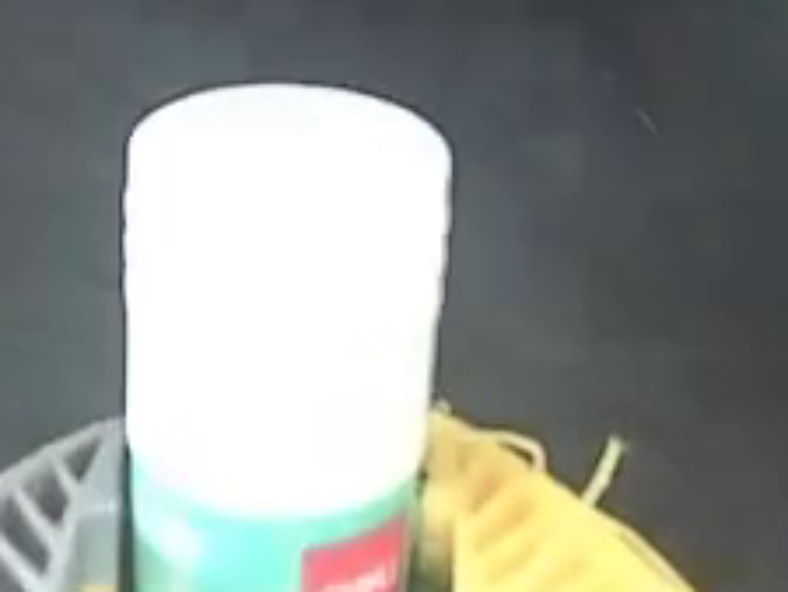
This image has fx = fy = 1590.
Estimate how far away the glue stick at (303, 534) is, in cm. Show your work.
Physical span ≈ 2.1 cm
Opposite edges: (130, 526), (406, 540)
Span in the image = √((406 − 130)² + (540 − 526)²) = 276 px
Distance = focal length × physical span / span in the image = 1590 × 2.1 / 276 = 12.1 cm
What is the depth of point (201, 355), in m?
0.116
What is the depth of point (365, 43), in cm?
17.0
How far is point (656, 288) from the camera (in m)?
0.172
